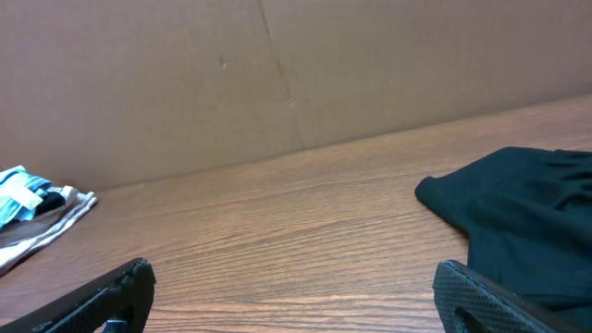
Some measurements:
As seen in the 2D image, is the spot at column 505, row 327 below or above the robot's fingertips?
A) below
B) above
A)

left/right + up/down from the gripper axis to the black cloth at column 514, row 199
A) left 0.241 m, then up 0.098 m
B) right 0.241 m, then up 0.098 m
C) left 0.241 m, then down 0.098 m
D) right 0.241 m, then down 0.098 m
D)

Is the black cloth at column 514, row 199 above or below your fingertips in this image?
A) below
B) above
B)

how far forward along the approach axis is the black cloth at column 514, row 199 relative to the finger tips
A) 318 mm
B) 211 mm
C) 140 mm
B)

